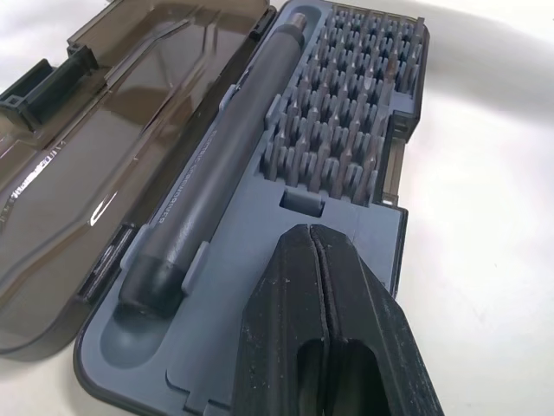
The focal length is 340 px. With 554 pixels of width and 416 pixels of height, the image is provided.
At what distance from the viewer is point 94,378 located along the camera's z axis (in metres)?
0.084

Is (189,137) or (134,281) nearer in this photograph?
(134,281)

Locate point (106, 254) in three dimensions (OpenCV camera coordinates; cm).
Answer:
(-5.3, 1.4, 10.5)

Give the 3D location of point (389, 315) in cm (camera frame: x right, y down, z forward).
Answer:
(2.0, 1.9, 6.1)

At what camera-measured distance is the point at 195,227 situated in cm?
9.9

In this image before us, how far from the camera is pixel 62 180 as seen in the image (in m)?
0.126

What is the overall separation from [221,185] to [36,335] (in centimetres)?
6.7

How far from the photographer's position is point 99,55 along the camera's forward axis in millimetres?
167

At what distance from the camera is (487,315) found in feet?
0.338

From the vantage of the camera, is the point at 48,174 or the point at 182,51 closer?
the point at 48,174

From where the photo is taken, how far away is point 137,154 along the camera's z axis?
132mm

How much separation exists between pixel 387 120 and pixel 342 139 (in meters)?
0.026

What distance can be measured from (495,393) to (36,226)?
0.149 meters

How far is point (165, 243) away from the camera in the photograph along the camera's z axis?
94mm

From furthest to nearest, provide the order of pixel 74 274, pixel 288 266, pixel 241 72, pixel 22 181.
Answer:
1. pixel 241 72
2. pixel 22 181
3. pixel 74 274
4. pixel 288 266

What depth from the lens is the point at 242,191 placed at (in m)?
0.116

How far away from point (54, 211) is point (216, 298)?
0.069m

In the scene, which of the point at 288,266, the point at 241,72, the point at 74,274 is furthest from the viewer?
the point at 241,72

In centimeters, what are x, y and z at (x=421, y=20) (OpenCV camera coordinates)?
(7.7, -10.0, 17.8)

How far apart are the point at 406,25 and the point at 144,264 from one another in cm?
17.2

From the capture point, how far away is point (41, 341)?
92 mm

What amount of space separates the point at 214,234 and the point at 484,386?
8.8 cm

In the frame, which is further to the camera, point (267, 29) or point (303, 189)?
point (267, 29)
